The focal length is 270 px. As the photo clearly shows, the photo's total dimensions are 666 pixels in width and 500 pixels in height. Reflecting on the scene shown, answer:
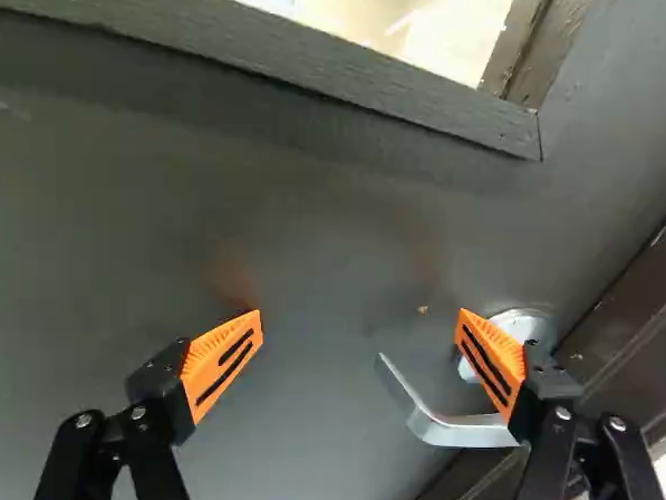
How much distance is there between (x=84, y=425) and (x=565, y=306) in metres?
0.31

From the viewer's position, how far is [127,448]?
0.10 meters

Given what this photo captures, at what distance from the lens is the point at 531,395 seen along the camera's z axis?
102 millimetres

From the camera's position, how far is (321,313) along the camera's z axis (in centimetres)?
19.3

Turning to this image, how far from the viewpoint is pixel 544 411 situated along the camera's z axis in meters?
0.10

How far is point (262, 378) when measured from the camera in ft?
0.71

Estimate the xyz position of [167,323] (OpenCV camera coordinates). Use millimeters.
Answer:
(-113, 50, 187)

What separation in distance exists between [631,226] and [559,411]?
17.6cm

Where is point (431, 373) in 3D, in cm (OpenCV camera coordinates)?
(8.9, 11.2, 23.2)

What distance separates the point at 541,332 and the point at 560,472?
0.16m

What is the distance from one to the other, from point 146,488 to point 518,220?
223 mm

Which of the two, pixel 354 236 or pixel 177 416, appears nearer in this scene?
pixel 177 416

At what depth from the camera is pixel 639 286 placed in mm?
182

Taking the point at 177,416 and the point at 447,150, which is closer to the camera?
the point at 177,416

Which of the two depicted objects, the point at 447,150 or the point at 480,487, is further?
the point at 480,487

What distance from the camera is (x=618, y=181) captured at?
0.16 meters

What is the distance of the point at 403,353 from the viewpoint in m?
0.22
